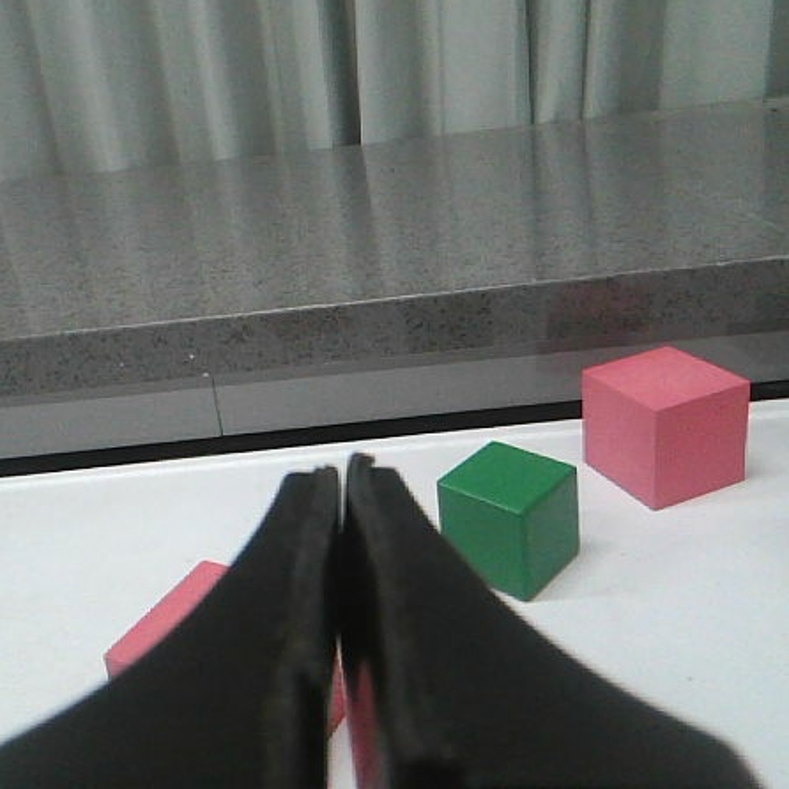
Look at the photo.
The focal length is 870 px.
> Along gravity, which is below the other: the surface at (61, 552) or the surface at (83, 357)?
surface at (61, 552)
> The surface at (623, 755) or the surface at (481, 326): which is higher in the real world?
surface at (623, 755)
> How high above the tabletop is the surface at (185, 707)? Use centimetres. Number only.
23.0
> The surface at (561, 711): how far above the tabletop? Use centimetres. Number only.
22.7
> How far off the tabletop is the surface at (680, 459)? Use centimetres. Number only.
2.7
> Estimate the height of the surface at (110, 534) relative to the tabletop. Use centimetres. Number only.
0.0
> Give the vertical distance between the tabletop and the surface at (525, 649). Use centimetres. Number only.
22.4
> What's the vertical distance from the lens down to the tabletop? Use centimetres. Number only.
27.8
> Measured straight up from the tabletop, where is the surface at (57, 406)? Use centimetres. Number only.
4.3
